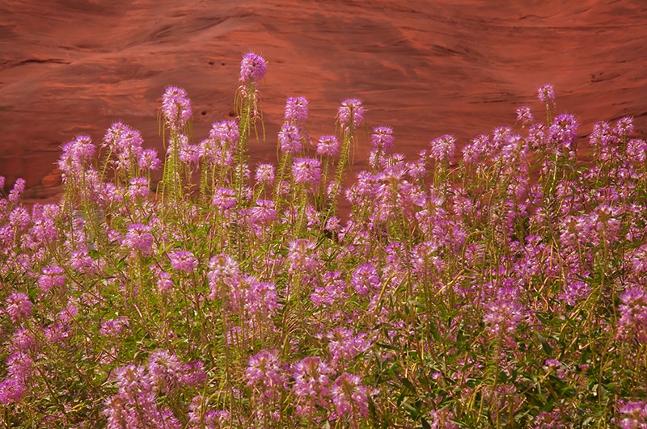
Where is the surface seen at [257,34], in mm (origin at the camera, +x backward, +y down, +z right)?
(-10172, -2678, -979)

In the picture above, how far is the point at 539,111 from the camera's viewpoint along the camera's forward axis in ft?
27.7

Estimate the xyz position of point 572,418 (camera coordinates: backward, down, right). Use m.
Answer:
(-2.19, 0.66, 0.80)

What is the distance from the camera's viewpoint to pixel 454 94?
900cm

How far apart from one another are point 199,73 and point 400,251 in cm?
666

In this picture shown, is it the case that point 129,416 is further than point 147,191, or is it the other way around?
point 147,191

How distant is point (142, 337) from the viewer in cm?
323

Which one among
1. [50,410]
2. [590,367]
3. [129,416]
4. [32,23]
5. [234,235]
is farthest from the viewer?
[32,23]

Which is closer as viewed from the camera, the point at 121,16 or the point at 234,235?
the point at 234,235

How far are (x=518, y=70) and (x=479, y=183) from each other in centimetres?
672

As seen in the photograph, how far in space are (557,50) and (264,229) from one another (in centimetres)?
911

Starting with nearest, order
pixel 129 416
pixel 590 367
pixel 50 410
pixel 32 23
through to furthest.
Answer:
pixel 129 416 → pixel 590 367 → pixel 50 410 → pixel 32 23

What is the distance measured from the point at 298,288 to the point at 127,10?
11.6 metres

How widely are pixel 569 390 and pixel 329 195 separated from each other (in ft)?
7.83

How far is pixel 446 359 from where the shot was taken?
2.35 m

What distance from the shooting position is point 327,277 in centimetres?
327

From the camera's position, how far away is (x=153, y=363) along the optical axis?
2.25 metres

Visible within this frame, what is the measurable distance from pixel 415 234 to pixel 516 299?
109 inches

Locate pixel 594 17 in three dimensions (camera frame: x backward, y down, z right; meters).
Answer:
(-11.61, -3.34, 4.59)

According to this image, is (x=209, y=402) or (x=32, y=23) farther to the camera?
(x=32, y=23)

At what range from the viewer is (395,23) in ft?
35.8

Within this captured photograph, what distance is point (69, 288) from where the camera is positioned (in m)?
4.03

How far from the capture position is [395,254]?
3.14 meters
